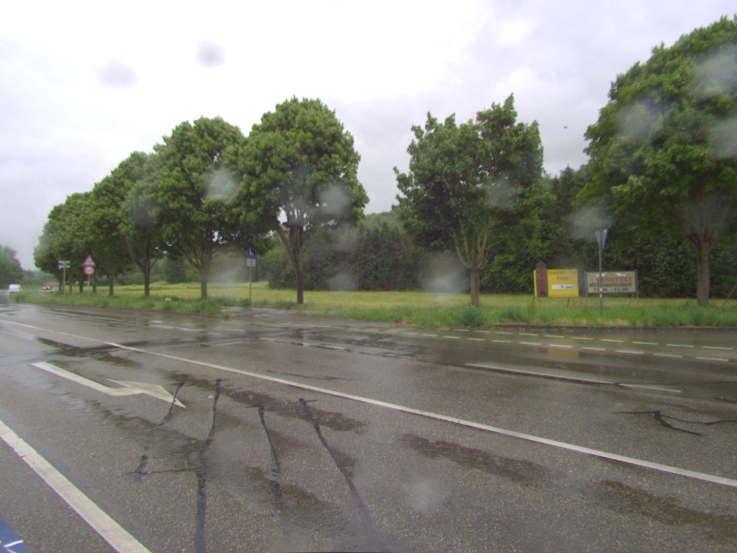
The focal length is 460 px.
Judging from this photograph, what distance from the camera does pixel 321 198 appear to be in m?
22.1

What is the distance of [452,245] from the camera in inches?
849

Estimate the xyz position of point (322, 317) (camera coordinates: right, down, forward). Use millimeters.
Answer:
(-1940, 1636, 18974)

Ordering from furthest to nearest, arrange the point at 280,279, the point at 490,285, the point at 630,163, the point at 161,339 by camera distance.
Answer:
1. the point at 280,279
2. the point at 490,285
3. the point at 630,163
4. the point at 161,339

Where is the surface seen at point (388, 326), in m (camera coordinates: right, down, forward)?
(0.72, 1.73, 16.53)

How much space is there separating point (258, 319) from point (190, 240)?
547 inches

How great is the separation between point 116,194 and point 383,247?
3313 centimetres

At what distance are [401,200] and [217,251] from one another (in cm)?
1732

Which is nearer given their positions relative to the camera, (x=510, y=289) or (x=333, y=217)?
(x=333, y=217)

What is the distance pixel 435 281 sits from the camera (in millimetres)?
54004

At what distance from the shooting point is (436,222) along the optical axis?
69.7ft

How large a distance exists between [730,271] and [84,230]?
54.7 meters

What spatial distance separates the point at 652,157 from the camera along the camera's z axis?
18.5 meters

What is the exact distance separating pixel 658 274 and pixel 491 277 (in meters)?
13.5

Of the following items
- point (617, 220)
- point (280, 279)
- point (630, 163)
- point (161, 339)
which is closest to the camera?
point (161, 339)

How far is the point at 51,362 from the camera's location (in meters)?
8.20

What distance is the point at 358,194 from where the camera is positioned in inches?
915

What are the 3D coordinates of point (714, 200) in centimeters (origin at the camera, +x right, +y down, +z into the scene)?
(1378, -297, 1926)

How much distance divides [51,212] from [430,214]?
56714 millimetres

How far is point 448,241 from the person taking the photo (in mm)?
21668

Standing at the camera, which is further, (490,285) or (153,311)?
(490,285)

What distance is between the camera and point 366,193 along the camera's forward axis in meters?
23.9

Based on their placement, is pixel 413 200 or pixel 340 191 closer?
pixel 413 200
